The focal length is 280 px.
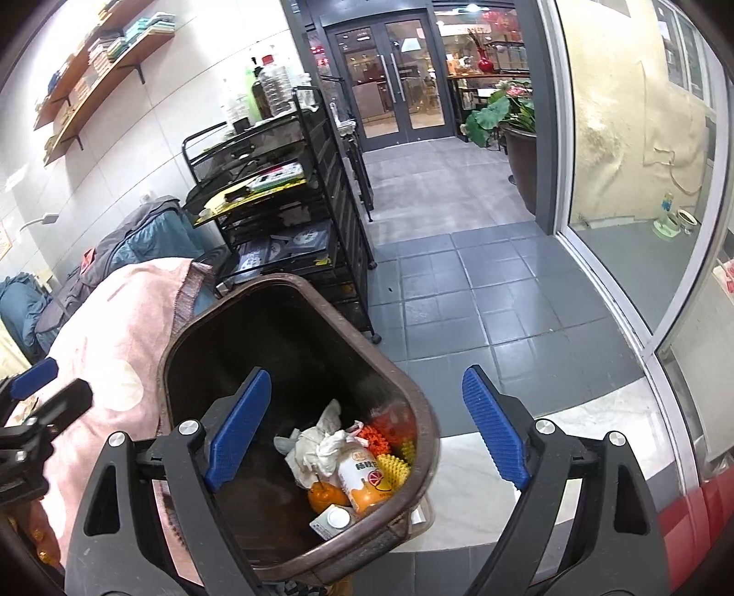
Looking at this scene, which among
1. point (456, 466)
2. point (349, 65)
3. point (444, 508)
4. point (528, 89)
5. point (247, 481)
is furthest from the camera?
point (349, 65)

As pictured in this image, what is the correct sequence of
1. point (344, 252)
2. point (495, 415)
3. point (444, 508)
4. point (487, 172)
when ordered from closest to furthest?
point (495, 415)
point (444, 508)
point (344, 252)
point (487, 172)

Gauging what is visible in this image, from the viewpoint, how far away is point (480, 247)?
1329 millimetres

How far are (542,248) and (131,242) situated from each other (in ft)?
5.86

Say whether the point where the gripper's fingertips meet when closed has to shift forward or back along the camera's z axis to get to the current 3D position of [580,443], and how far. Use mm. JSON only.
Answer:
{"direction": "back", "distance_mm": 69}

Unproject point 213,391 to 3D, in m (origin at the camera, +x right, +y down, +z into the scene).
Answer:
(-0.207, 0.127, 0.322)

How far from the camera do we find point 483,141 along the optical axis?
1546mm

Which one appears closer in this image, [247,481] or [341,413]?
[247,481]

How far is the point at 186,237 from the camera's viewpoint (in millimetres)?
1052

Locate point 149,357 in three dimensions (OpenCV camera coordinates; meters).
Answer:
(-0.262, 0.073, 0.257)

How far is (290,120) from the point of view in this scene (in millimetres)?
543

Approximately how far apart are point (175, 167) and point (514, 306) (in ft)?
5.36

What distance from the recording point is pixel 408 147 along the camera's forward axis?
352.5cm

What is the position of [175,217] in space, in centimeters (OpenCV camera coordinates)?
(-84.5, -34.4, 99.5)

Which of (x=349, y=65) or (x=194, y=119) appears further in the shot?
(x=349, y=65)

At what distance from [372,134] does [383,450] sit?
4.26 metres

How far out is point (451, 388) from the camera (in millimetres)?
832

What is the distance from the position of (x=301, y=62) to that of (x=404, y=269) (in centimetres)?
103.6

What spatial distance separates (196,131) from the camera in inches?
36.05

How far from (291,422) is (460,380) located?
22.57 inches

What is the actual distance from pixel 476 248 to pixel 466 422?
0.89 metres

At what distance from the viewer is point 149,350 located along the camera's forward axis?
264mm

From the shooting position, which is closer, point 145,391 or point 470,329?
point 145,391

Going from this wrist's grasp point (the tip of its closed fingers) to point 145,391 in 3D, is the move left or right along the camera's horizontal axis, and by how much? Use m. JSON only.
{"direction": "left", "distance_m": 0.240}

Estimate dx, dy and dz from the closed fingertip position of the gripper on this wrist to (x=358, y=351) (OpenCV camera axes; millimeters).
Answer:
(-9, 8, 94)

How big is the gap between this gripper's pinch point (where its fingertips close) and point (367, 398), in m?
0.22

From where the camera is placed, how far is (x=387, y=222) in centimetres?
198.9
